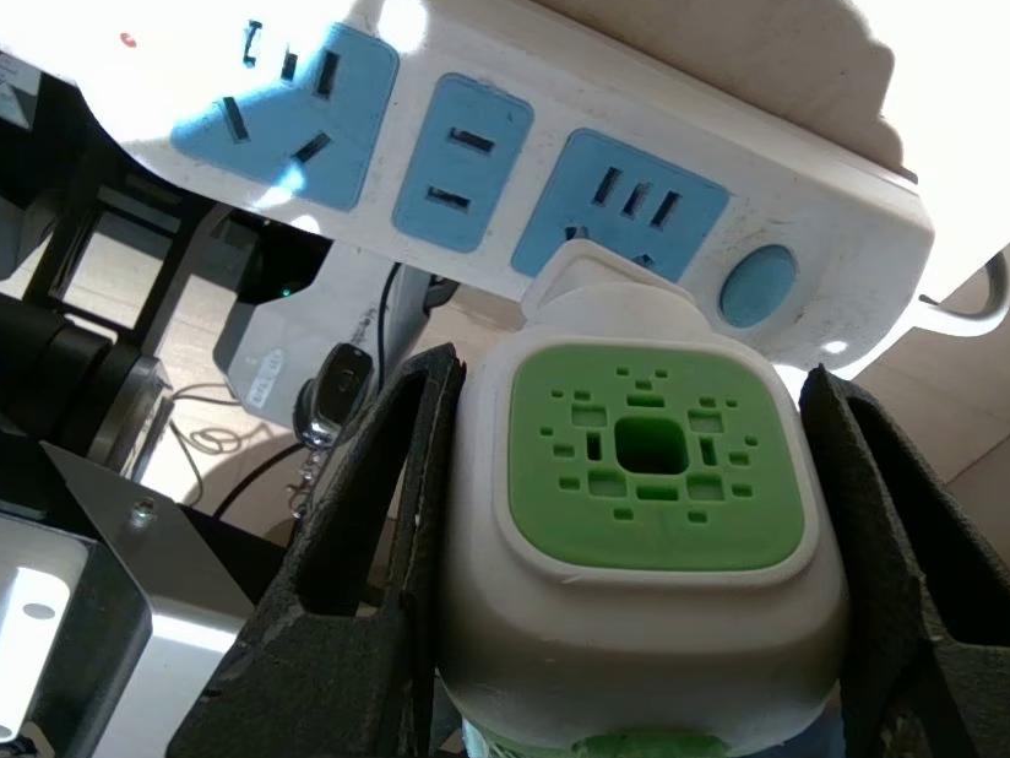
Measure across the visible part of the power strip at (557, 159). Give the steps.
Real span ≈ 16.5 cm
Edge pixels: (127, 15), (917, 280)
Span in the image = sqrt((917 - 127)^2 + (280 - 15)^2) = 833 px
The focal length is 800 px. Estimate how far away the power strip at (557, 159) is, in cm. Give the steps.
Distance = focal length * real span / span in the image = 800 * 16.5 / 833 = 15.8 cm
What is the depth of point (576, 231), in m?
0.164
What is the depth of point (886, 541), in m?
0.091
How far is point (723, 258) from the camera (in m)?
0.168
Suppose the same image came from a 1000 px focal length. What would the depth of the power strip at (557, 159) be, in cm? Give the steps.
Distance = focal length * real span / span in the image = 1000 * 16.5 / 833 = 19.8 cm
